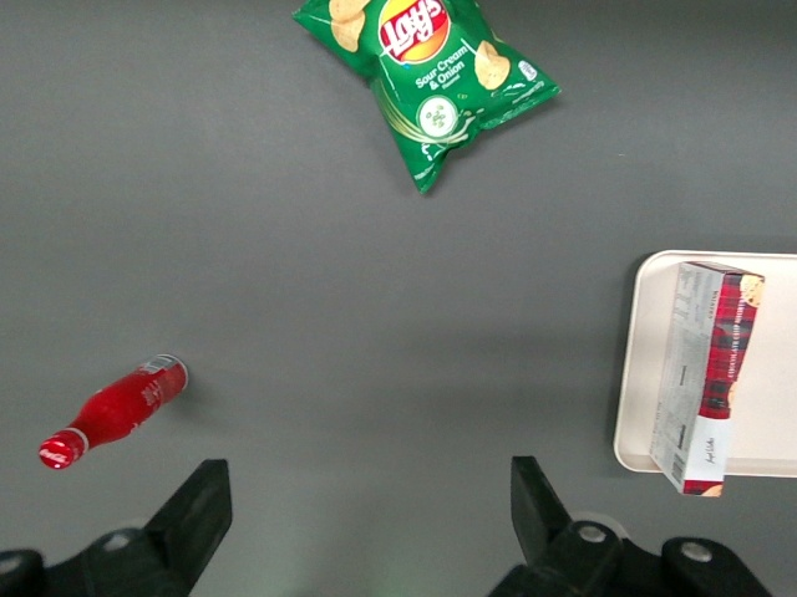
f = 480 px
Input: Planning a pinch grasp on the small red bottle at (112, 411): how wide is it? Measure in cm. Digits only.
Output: 5.0
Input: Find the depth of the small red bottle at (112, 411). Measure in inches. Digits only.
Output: 17.2
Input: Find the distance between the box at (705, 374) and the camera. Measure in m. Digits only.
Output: 0.474
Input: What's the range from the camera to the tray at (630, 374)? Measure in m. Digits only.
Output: 0.556
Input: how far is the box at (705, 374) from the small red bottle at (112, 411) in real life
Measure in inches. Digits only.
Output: 22.2
